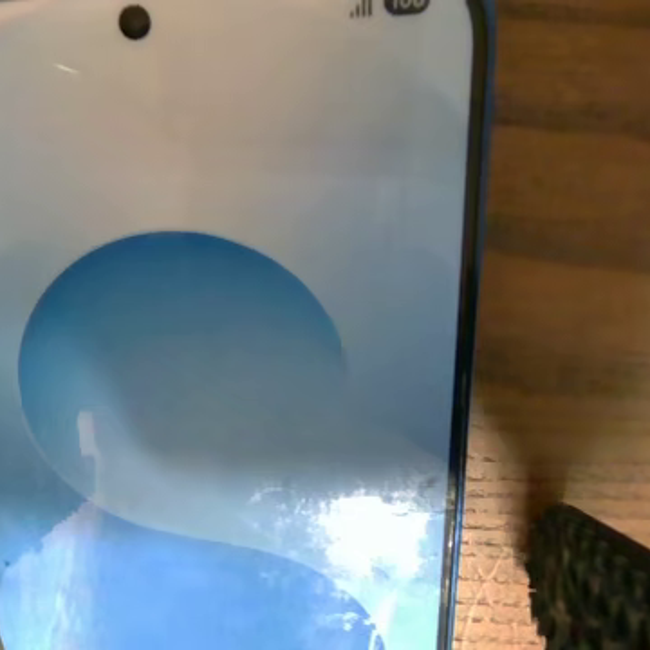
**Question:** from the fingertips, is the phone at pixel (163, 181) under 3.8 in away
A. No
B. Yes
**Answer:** B

